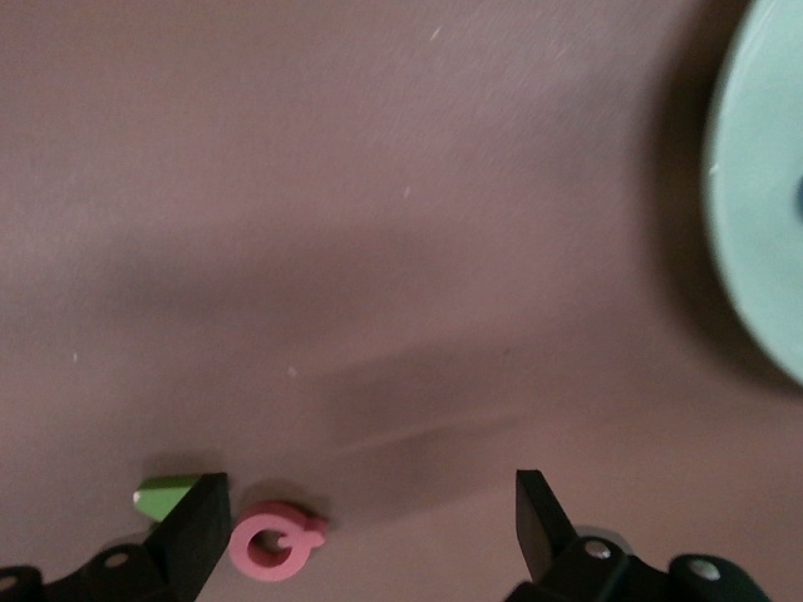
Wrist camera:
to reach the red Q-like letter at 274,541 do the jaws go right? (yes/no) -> No.
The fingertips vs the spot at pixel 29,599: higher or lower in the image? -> Higher.
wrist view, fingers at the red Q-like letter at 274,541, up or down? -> down
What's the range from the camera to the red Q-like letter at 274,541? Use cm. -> 20.3
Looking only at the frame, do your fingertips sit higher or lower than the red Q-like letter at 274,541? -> Higher.
